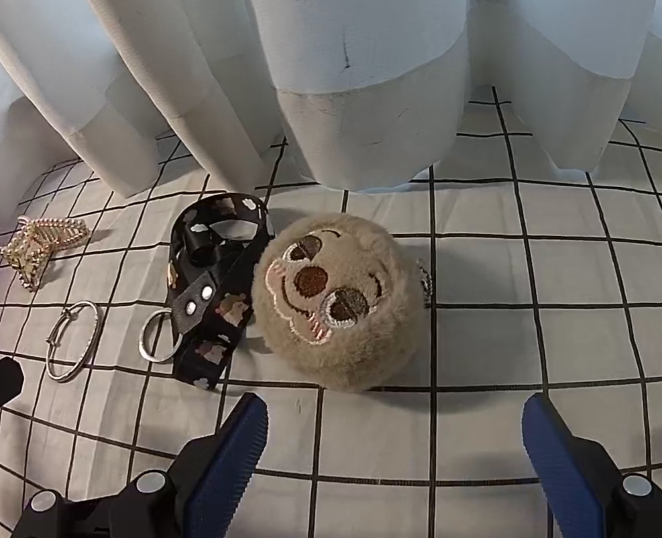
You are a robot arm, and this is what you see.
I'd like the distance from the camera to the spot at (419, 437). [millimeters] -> 150
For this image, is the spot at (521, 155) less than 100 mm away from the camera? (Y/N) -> N.
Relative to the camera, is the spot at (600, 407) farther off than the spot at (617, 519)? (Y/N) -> Y.
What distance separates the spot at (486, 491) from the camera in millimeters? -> 132
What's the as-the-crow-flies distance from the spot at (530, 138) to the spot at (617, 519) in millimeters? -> 222
